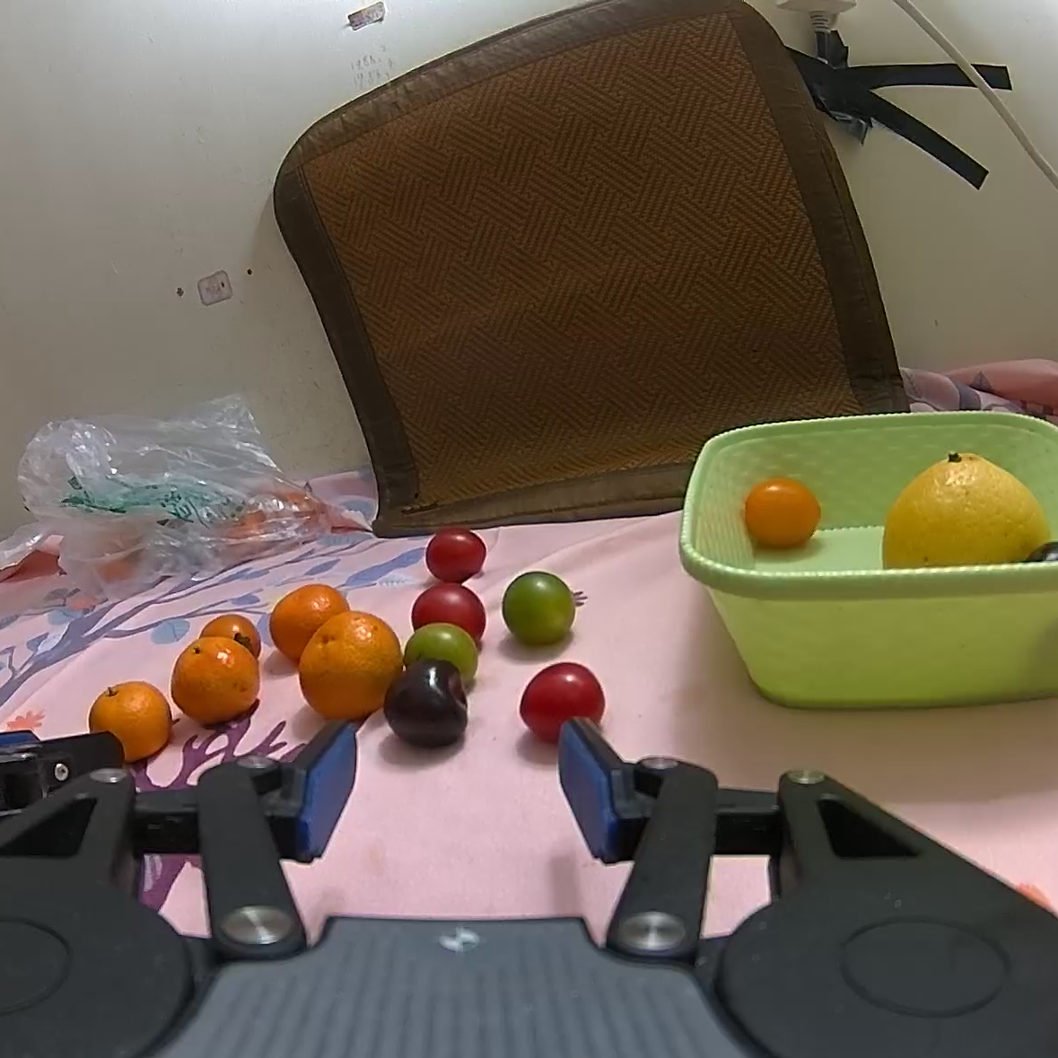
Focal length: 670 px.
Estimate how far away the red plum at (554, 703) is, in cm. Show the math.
Physical span ≈ 2.7 cm
Edges: (522, 721), (597, 681)
Apparent span = √((597 - 522)² + (721 - 681)²) = 85 px
Depth = focal length · physical span / apparent span = 670 · 2.7 / 85 = 21.3 cm
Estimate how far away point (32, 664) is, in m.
0.389
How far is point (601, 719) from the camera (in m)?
0.211
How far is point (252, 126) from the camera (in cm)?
43.3
